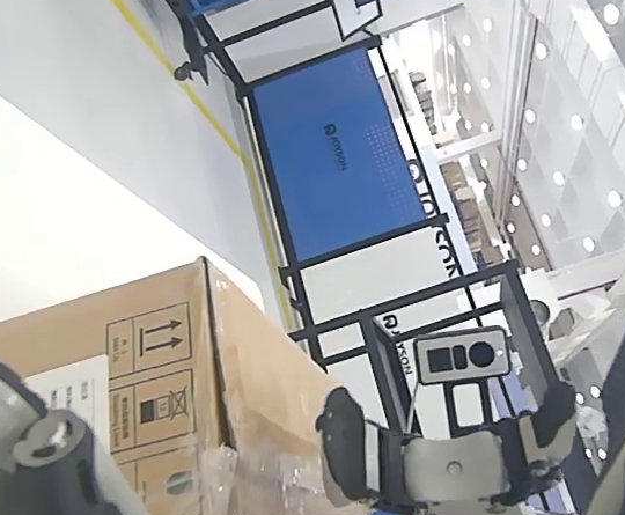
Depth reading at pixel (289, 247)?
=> 3.63 m
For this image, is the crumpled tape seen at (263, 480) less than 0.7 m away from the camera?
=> yep
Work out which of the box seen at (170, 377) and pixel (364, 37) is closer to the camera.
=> the box seen at (170, 377)
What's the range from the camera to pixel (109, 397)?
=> 0.29 m
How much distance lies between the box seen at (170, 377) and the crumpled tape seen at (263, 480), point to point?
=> 0.07 m
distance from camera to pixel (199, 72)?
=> 3.02 m
